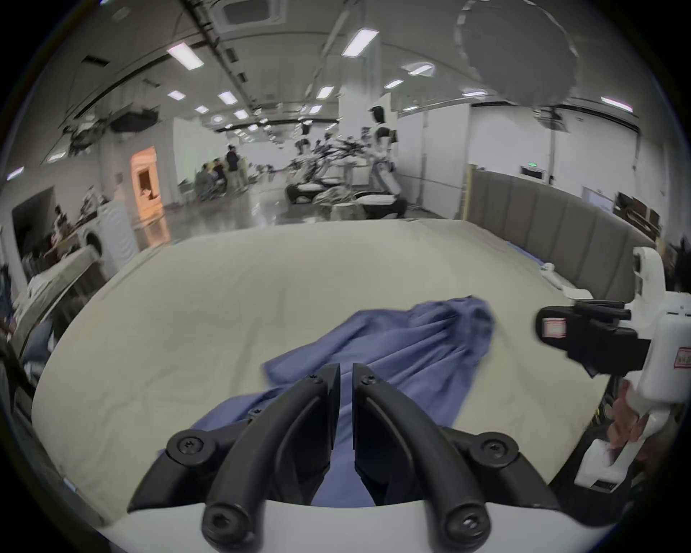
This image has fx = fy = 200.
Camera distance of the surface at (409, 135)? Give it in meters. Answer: Around 3.186 meters.
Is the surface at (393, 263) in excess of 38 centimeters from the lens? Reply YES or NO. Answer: YES.
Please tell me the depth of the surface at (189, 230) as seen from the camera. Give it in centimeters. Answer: It's 278.5 centimeters away.
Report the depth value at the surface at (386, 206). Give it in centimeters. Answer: That's 247.8 centimeters.
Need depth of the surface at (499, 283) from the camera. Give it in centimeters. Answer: The surface at (499, 283) sits about 51.8 centimeters away.
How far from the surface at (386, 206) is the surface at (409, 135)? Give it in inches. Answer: Close to 81.1 inches.
